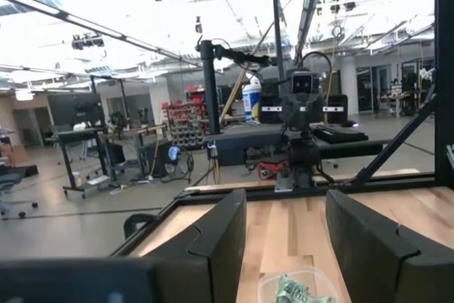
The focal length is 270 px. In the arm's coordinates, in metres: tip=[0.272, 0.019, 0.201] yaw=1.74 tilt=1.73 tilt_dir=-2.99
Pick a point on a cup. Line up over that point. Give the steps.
Cup: pixel (295, 289)
Where the gripper would land: below the picture
Gap right in the picture ≈ 0.009 m
Gap up in the picture ≈ 0.169 m
Picture right, in the arm's axes = (cos(yaw), sin(yaw)) = (cos(1.74), sin(1.74)) = (-0.168, 0.986)
Picture up, in the arm's axes = (-sin(yaw), cos(yaw)) = (-0.986, -0.168)
Move = gap right × picture right + gap up × picture up = 0.009 × (-0.168, 0.986) + 0.169 × (-0.986, -0.168) = (-0.168, -0.020) m
Target = tip + move = (0.272, 0.019) + (-0.168, -0.020) = (0.104, -0.001) m
Length of the move = √((-0.168)² + (-0.020)²) = 0.169 m
Lined up already (within 0.02 m)? 0.169 ≥ 0.02, so no
